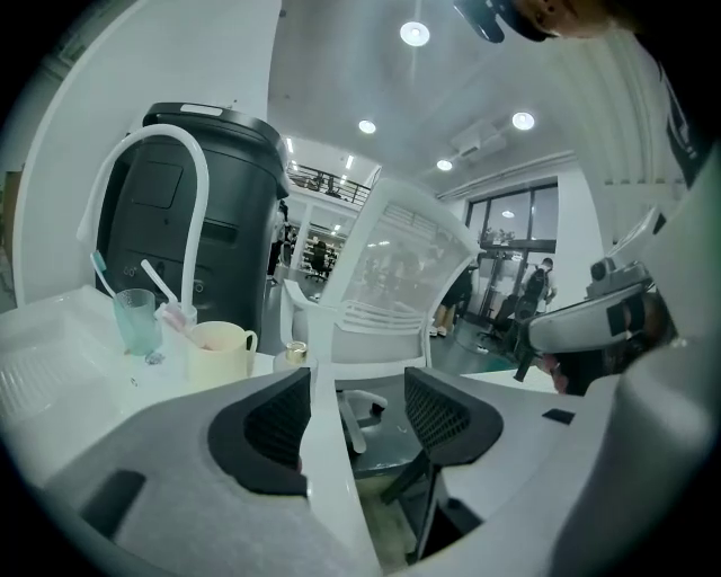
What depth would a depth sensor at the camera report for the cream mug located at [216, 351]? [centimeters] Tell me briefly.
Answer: 16.6 cm from the camera.
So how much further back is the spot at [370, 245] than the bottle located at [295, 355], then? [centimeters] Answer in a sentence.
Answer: The spot at [370, 245] is 15.7 cm farther back.
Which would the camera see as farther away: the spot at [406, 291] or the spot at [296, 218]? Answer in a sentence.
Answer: The spot at [296, 218] lies farther out.
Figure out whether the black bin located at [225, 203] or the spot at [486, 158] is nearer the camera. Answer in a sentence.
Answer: Pretty sure it's the black bin located at [225, 203].
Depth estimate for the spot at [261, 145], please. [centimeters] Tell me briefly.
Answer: 35.7 cm from the camera.
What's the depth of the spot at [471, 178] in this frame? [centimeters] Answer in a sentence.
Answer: The spot at [471, 178] sits about 423.2 cm away.
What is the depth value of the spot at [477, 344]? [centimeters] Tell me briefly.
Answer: 258.8 cm, roughly.
